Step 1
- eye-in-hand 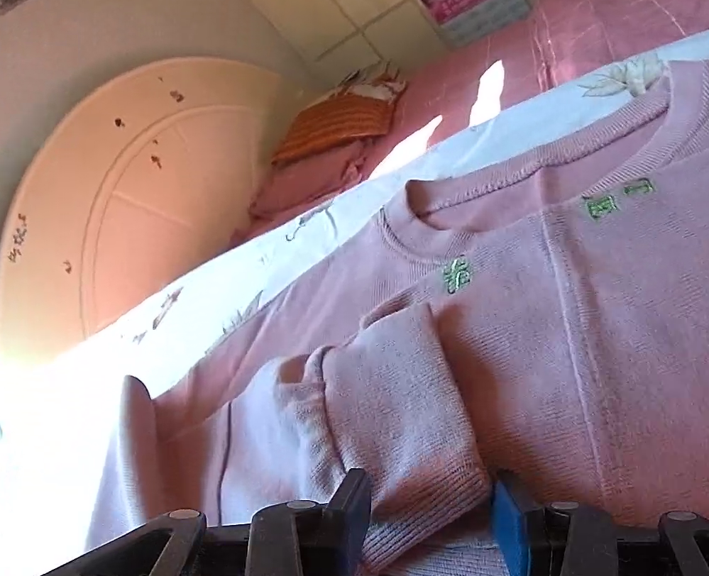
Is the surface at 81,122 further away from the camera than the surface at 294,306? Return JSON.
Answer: {"answer": true}
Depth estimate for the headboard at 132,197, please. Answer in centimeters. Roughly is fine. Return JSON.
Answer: {"answer_cm": 129}
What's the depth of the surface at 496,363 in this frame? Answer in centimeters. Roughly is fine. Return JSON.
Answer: {"answer_cm": 19}
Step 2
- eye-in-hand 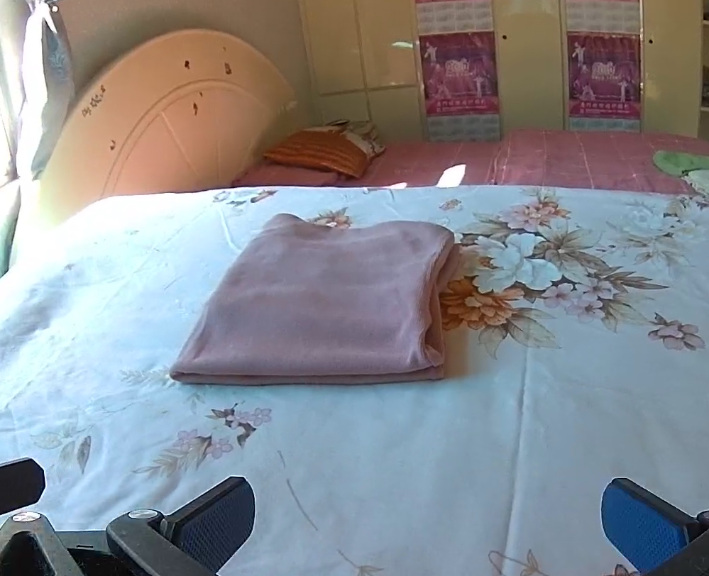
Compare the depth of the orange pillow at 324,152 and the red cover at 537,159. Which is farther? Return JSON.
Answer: {"answer": "orange pillow"}
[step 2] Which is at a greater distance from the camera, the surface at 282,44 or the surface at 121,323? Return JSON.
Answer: {"answer": "surface at 282,44"}
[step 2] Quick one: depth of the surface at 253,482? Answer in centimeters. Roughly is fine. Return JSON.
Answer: {"answer_cm": 35}
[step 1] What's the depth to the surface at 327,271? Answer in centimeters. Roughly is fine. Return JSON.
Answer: {"answer_cm": 33}
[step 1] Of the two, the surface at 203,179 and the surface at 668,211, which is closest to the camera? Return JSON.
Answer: {"answer": "surface at 668,211"}
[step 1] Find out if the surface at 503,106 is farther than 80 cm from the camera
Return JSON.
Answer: {"answer": true}
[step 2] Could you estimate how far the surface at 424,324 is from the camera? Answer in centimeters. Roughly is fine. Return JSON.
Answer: {"answer_cm": 42}
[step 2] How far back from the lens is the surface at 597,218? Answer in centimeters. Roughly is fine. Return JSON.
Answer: {"answer_cm": 63}
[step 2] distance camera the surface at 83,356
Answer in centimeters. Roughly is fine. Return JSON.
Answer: {"answer_cm": 55}
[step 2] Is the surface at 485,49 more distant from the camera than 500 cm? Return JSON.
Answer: {"answer": false}
